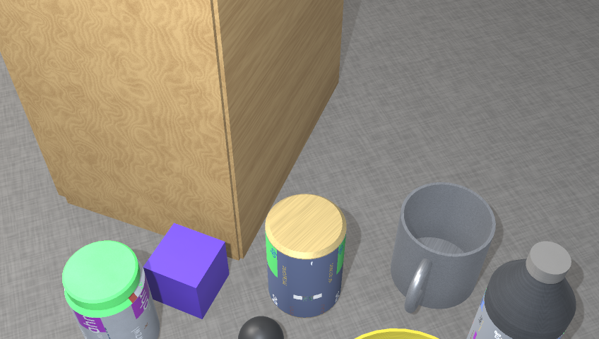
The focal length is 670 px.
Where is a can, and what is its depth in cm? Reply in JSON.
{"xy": [305, 254], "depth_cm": 58.2}
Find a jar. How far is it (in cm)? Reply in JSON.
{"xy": [109, 293], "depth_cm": 55.1}
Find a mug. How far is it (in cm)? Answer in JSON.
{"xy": [443, 231], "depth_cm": 71.3}
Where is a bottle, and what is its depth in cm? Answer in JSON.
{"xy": [528, 297], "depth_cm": 51.4}
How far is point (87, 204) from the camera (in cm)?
74.4
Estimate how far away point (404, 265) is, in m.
0.651
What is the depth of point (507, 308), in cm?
52.5
